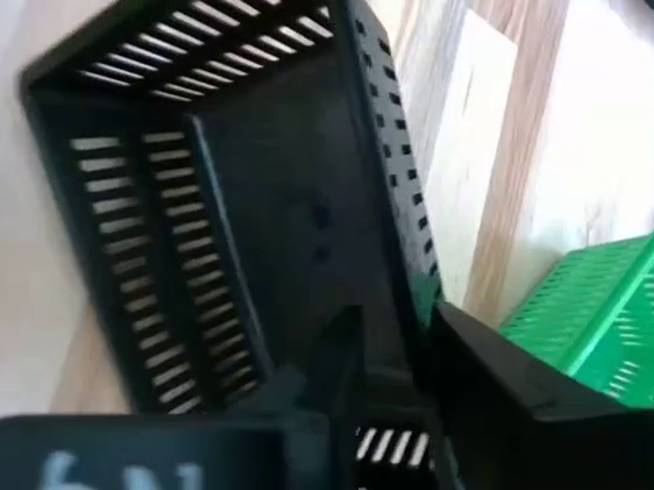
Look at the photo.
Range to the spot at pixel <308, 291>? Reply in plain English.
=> Close to 0.148 m.
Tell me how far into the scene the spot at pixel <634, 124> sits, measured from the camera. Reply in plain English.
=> It's 0.324 m away.
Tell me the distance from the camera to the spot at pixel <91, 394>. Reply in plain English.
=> It's 0.161 m away.
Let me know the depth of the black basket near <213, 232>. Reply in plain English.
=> The depth is 0.167 m.
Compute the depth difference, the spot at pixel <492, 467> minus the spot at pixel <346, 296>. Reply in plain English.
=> Roughly -0.069 m.
